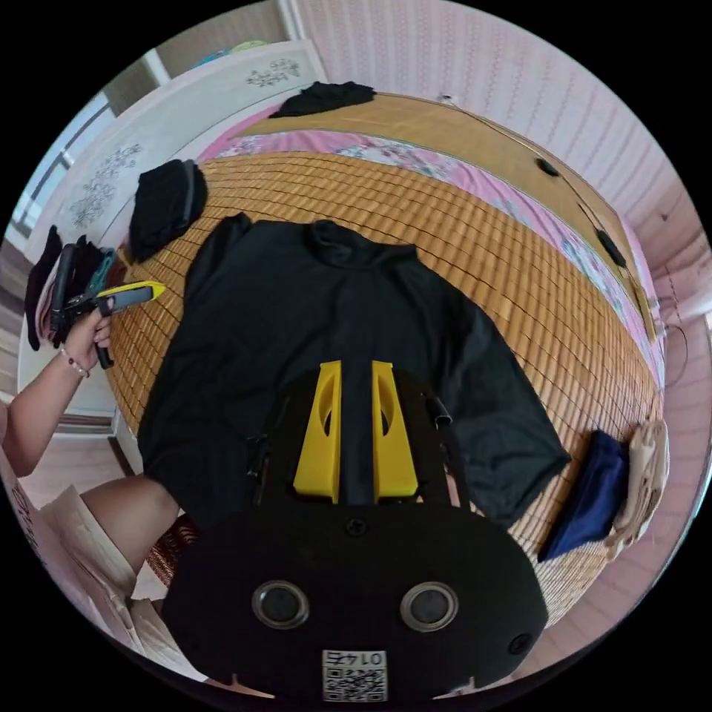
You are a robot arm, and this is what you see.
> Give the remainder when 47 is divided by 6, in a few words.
The remainder is 5
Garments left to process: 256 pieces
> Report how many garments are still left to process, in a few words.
256 pieces
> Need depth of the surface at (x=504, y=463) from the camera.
~0.280 metres
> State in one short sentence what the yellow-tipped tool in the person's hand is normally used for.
It is used for gripping and picking up objects.
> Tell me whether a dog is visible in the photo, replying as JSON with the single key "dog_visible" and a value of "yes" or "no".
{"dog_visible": "no"}
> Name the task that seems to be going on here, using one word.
Folding
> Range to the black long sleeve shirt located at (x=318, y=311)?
~0.349 metres
